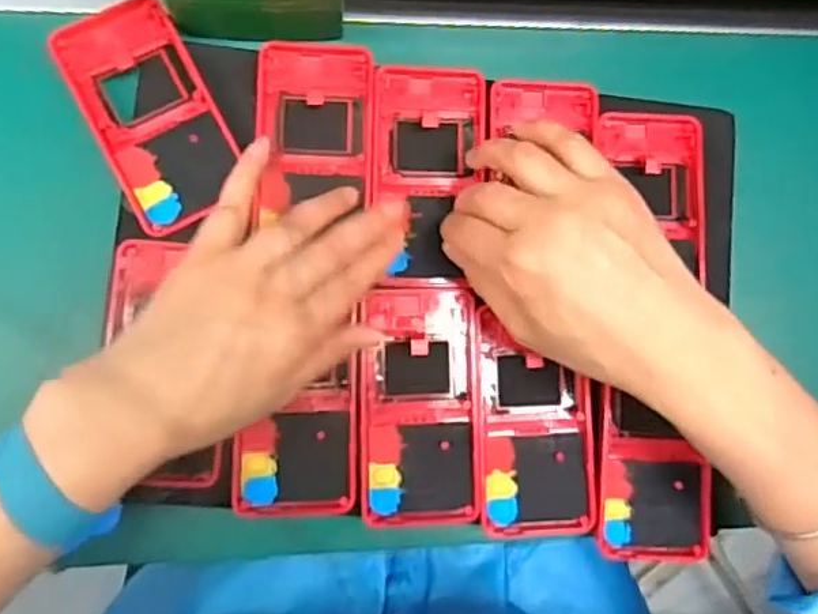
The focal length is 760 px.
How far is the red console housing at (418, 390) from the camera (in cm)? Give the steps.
Edges: (415, 281), (421, 526)
Real span ≈ 12.9 cm
Span in pixels = √((421 - 415)² + (526 - 281)²) = 245 px
Depth = focal length × real span / span in pixels = 760 × 12.9 / 245 = 40.0 cm
